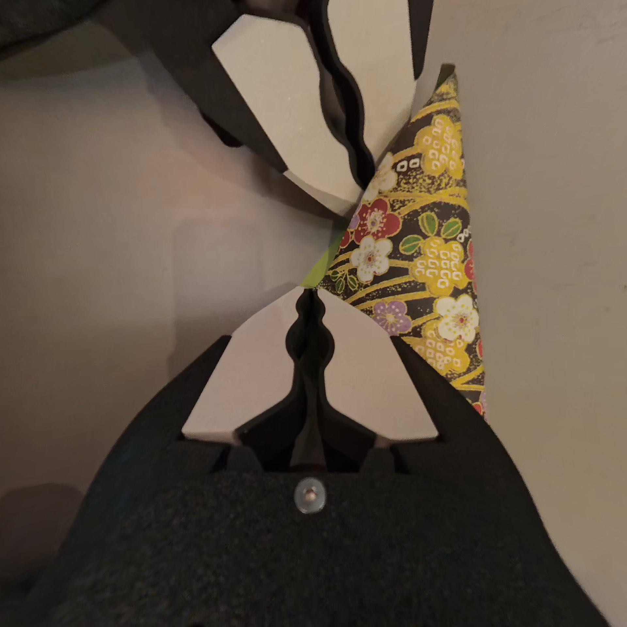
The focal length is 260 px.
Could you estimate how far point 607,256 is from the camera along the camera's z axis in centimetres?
14.1

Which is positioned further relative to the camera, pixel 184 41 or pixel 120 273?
pixel 120 273

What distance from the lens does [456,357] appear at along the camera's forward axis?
0.345 feet

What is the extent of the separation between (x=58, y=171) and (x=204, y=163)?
0.087 meters

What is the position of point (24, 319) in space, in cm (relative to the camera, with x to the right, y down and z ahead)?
(-16.7, 0.3, 15.2)

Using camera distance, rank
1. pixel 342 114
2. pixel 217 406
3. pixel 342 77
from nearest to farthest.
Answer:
pixel 217 406 → pixel 342 77 → pixel 342 114

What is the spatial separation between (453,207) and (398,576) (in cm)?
11.1

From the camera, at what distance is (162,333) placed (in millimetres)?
149

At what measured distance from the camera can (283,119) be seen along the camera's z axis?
0.309ft

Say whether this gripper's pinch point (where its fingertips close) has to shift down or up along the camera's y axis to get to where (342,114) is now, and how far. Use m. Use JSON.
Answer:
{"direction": "up", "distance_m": 0.102}

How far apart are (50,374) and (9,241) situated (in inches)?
3.20

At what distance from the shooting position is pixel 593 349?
0.458 ft

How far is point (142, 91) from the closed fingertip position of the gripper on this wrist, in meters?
0.156

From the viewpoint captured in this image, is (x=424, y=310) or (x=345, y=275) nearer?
(x=424, y=310)

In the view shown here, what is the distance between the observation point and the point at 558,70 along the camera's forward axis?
5.70 inches

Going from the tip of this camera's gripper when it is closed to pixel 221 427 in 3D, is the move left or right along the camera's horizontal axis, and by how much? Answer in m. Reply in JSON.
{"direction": "left", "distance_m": 0.022}

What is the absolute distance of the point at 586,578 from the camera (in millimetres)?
136

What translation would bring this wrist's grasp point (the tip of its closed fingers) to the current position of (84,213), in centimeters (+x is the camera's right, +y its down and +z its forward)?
(-13.2, -4.7, 1.0)

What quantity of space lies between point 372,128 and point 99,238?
0.517 feet

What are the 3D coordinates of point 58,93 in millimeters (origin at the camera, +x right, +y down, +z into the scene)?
(-151, -130, 155)

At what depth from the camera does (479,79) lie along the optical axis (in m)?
0.147

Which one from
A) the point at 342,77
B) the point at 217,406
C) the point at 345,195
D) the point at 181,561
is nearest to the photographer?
the point at 181,561

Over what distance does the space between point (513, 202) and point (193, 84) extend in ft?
0.524

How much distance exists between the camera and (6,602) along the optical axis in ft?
0.479

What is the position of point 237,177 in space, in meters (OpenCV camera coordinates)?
(-0.044, -0.078, 0.150)

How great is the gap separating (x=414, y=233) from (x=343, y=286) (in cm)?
4.1
